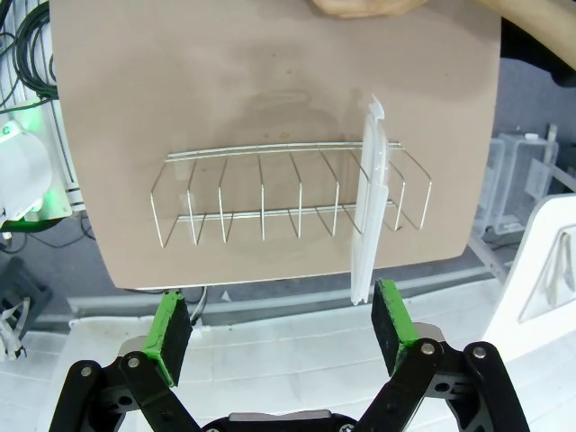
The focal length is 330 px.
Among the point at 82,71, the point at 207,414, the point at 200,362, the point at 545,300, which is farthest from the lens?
the point at 200,362

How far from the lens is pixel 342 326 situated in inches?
66.56

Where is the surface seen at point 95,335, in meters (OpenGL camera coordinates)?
(-1.133, -0.655, -1.578)

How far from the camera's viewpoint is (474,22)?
326 millimetres

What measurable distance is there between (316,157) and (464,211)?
0.266 meters

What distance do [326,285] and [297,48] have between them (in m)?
1.481

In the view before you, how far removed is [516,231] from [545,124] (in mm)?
675

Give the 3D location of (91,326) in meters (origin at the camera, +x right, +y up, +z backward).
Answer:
(-1.199, -0.623, -1.633)

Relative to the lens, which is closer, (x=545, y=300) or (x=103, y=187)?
(x=103, y=187)

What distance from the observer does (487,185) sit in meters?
1.402

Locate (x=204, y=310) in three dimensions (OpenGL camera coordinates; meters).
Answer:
(-0.484, -0.494, -1.731)

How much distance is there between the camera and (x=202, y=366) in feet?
5.001

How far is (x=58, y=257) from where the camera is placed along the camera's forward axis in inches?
59.61

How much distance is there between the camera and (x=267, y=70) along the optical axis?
34.9 centimetres

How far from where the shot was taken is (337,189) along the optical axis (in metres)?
0.431

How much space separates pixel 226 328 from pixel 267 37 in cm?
164.4

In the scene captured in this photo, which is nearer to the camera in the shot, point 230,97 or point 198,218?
point 230,97

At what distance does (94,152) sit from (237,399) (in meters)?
1.358

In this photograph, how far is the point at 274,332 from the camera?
1.692 meters

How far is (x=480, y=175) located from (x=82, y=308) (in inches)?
82.96

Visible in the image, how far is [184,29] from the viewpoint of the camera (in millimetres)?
313

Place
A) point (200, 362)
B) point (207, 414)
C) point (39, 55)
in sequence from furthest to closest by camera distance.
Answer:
point (200, 362)
point (207, 414)
point (39, 55)

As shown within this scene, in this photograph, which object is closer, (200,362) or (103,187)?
(103,187)
